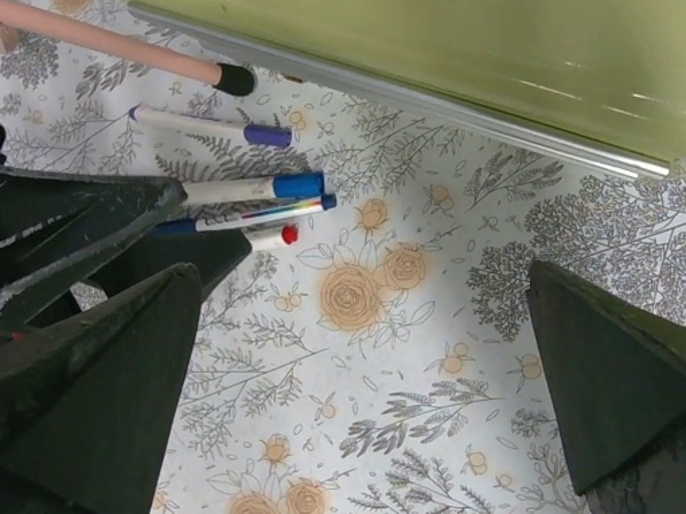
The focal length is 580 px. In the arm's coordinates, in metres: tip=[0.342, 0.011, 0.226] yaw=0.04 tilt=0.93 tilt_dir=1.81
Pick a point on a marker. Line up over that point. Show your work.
Marker: at (267, 136)
Going straight down, the gripper lands at: (458, 244)
Gap right in the image: about -0.124 m
Gap up in the image: about 0.072 m
Image right, in the arm's axes = (cos(yaw), sin(yaw)) = (cos(0.04), sin(0.04)) = (0.999, 0.040)
Image up, in the arm's axes = (-sin(yaw), cos(yaw)) = (-0.040, 0.999)
Move = gap right * image right + gap up * image up = -0.124 * (0.999, 0.040) + 0.072 * (-0.040, 0.999) = (-0.127, 0.067) m
Target = tip + move = (0.342, 0.011) + (-0.127, 0.067) = (0.215, 0.078) m
Length of the move = sqrt((-0.127)^2 + 0.067^2) = 0.144 m
Lined up before moving (within 0.02 m)? 0.144 >= 0.02, so no
